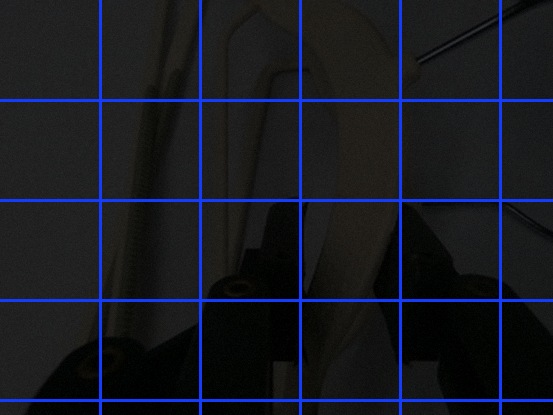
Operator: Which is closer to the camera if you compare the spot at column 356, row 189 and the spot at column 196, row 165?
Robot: spot at column 356, row 189
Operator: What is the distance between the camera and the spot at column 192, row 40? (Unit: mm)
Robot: 212
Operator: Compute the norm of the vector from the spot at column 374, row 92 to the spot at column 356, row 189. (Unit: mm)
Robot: 22
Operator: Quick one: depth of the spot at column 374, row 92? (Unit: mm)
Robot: 83
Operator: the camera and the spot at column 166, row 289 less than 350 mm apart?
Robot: Yep
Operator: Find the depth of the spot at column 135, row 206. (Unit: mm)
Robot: 173
